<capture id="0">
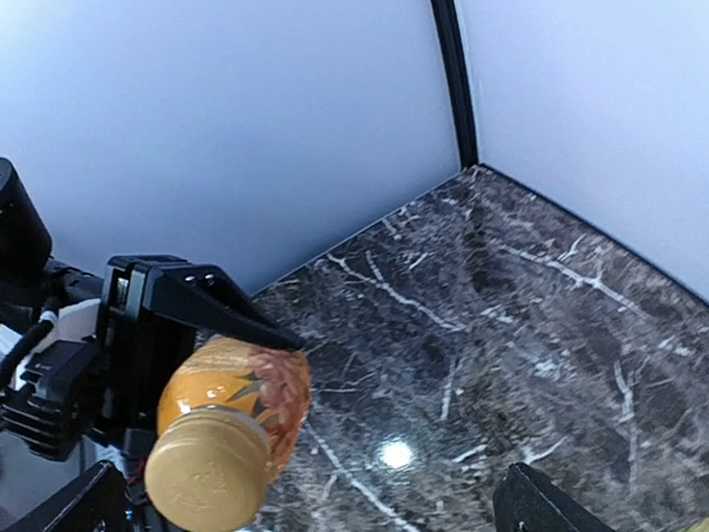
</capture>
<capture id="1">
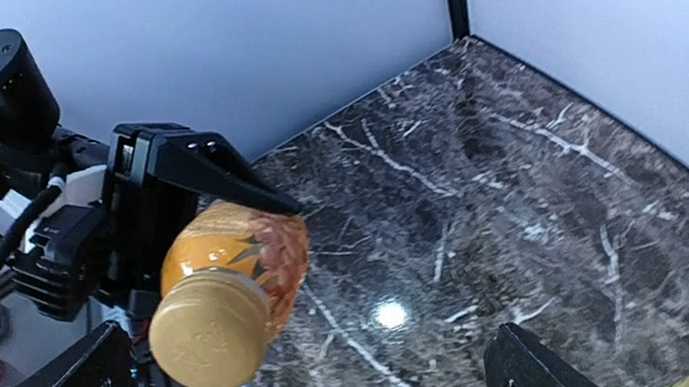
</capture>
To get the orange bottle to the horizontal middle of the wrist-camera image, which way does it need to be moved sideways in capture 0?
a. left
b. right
b
